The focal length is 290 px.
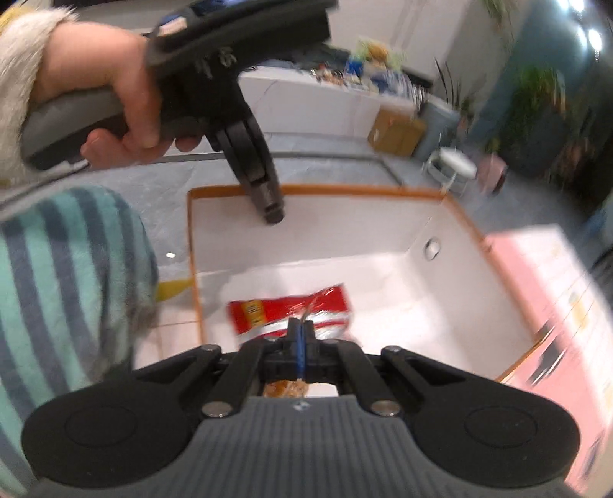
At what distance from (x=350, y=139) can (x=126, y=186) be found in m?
1.23

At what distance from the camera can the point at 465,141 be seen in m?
2.22

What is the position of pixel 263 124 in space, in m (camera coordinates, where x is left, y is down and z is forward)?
(0.196, -0.691, 1.347)

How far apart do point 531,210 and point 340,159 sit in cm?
183.4

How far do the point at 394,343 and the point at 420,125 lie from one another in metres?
1.53

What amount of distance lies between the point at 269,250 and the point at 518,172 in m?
3.38

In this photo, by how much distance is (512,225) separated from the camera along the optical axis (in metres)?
1.49

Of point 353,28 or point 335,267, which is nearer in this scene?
point 335,267

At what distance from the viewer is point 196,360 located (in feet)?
0.26

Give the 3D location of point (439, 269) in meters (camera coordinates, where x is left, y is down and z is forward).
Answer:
(-0.182, 0.013, 0.347)

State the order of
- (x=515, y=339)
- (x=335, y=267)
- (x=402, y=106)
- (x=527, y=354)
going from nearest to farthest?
(x=527, y=354)
(x=515, y=339)
(x=335, y=267)
(x=402, y=106)

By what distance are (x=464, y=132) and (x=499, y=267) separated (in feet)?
8.38

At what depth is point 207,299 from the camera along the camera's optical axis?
29.0 centimetres

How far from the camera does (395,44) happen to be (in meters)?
1.35

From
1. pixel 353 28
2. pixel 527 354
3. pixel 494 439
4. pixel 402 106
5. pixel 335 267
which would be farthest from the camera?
pixel 402 106

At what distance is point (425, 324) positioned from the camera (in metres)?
0.33

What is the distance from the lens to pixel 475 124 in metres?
2.09

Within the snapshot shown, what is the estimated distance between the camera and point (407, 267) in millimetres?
384

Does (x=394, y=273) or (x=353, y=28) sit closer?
(x=394, y=273)

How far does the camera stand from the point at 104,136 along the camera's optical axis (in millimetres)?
120

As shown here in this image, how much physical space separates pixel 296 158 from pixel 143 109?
123.2 centimetres

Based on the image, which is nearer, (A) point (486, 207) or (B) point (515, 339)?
(B) point (515, 339)

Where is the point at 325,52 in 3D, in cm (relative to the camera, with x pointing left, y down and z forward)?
(-13.4, -118.9, 133.5)
